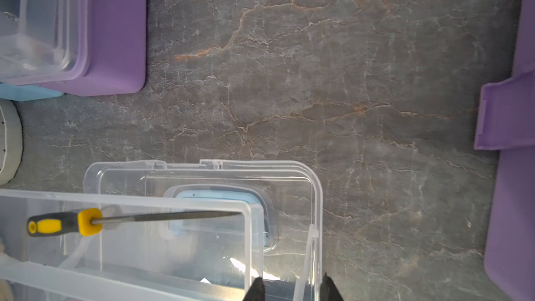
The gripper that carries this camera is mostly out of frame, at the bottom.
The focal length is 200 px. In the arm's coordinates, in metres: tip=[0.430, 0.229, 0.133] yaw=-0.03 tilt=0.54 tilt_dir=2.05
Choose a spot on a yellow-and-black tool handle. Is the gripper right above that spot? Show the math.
Yellow-and-black tool handle: at (59, 223)
Going straight down, the gripper lands at: (322, 229)
Offset right in the image: about -0.152 m
Offset up in the image: about 0.020 m
Image right, in the arm's axes = (cos(yaw), sin(yaw)) = (cos(-0.03), sin(-0.03)) = (1.000, -0.030)
Image up, in the arm's axes = (-sin(yaw), cos(yaw)) = (0.030, 1.000)
Move = offset right * image right + offset up * image up = -0.152 * (1.000, -0.030) + 0.020 * (0.030, 1.000) = (-0.151, 0.025) m
Target = tip + move = (0.430, 0.229) + (-0.151, 0.025) = (0.279, 0.254) m
Length of the move = sqrt((-0.151)^2 + 0.025^2) = 0.153 m
Lined up (within 0.02 m)? 0.153 >= 0.02, so no
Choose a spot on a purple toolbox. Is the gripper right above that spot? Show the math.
Purple toolbox: at (528, 106)
Going straight down, the gripper lands at: (322, 229)
Offset right in the image: about 0.159 m
Offset up in the image: about 0.103 m
Image right, in the arm's axes = (cos(yaw), sin(yaw)) = (cos(-0.03), sin(-0.03)) = (1.000, -0.030)
Image up, in the arm's axes = (-sin(yaw), cos(yaw)) = (0.030, 1.000)
Move = offset right * image right + offset up * image up = 0.159 * (1.000, -0.030) + 0.103 * (0.030, 1.000) = (0.162, 0.098) m
Target = tip + move = (0.430, 0.229) + (0.162, 0.098) = (0.592, 0.327) m
Length of the move = sqrt(0.162^2 + 0.098^2) = 0.189 m
Lined up (within 0.02 m)? 0.189 >= 0.02, so no
